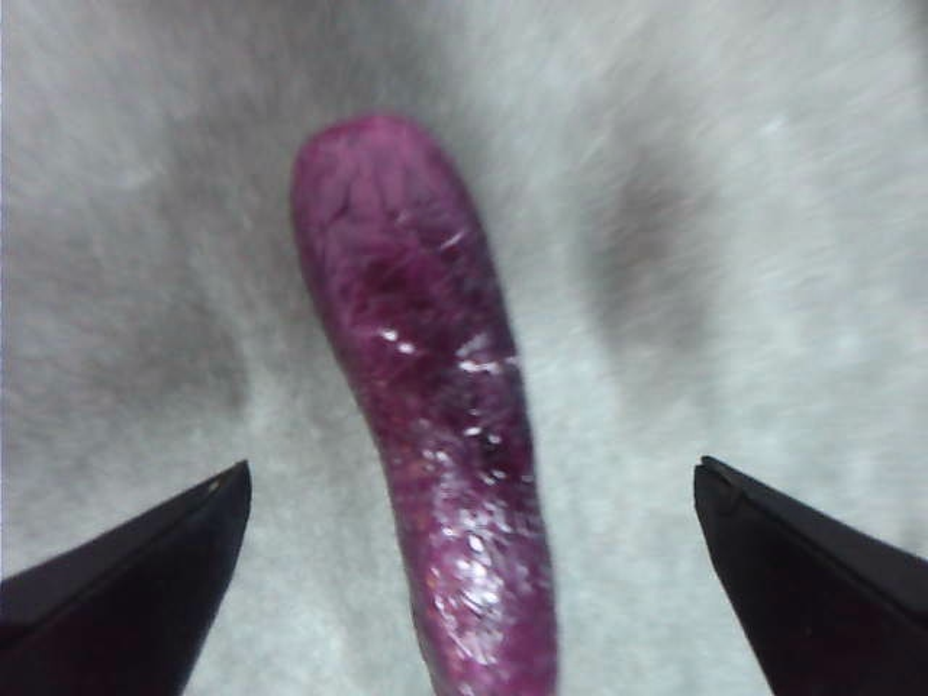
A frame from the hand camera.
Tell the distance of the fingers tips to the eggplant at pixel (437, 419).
1.6 centimetres.

